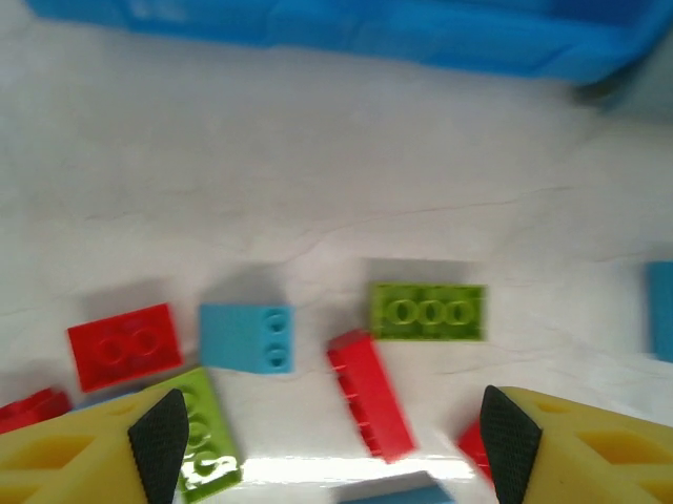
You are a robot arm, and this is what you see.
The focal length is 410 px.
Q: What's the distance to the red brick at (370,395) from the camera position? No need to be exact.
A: about 21 cm
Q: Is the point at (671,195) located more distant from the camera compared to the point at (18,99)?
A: yes
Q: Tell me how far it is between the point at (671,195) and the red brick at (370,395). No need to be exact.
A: about 25 cm
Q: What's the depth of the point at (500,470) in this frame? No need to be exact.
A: about 8 cm
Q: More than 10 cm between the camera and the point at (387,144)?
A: yes
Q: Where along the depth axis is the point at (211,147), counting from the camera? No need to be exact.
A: about 23 cm
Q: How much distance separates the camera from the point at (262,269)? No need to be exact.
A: about 23 cm
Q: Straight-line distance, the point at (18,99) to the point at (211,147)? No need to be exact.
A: about 10 cm
